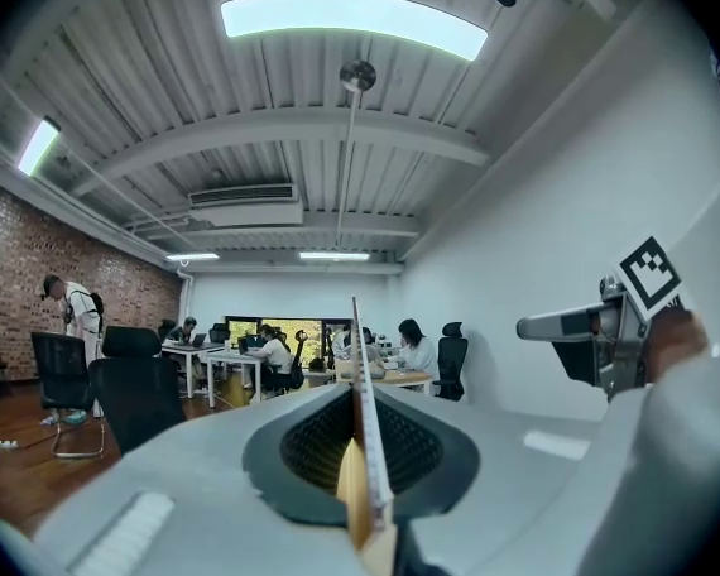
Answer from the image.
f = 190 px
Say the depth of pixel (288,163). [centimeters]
Looks like 180.4 centimeters.
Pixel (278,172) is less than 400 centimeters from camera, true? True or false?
True.
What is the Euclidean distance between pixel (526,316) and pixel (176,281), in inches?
The distance is about 246.6 inches.
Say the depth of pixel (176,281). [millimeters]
Approximately 3527 millimeters.
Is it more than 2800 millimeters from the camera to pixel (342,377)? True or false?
False.
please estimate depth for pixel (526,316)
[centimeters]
About 130.2 centimeters.
